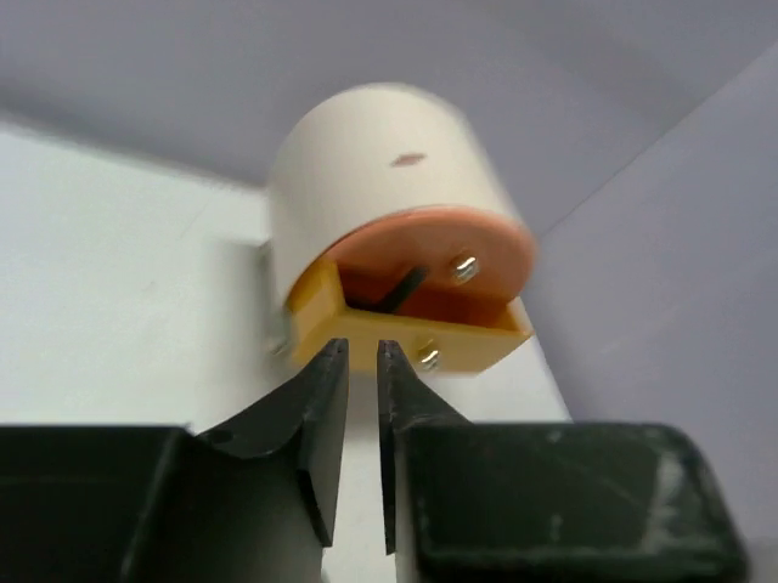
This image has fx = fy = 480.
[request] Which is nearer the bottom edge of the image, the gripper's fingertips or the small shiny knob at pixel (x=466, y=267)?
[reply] The gripper's fingertips.
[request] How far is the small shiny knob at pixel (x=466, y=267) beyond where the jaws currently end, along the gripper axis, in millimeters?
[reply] 185 millimeters.
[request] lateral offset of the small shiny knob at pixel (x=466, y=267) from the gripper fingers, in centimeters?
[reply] 7.5 centimeters right.
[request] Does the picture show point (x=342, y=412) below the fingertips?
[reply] Yes.
